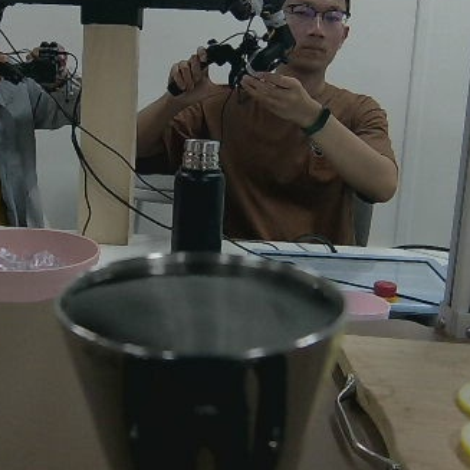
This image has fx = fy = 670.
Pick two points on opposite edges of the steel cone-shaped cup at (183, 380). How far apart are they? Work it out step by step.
Actual size ≈ 7.6 cm
Opposite edges: (81, 380), (322, 380)
Size in the image = 322 − 81 = 241 px
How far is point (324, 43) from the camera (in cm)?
150.0
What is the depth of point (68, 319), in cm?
23.7
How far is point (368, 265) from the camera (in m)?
1.025
